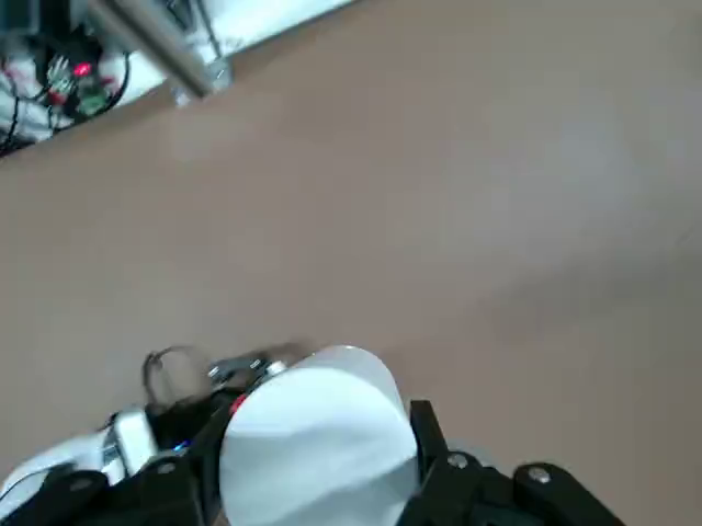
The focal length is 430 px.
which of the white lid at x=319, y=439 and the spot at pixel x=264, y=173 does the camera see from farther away The spot at pixel x=264, y=173.
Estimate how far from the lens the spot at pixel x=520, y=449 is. 48 centimetres.
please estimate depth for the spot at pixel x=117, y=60 56 centimetres.
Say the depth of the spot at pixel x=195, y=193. 54 centimetres.
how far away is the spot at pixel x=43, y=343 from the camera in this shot 55 centimetres.
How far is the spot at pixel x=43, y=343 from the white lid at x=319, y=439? 59 centimetres.
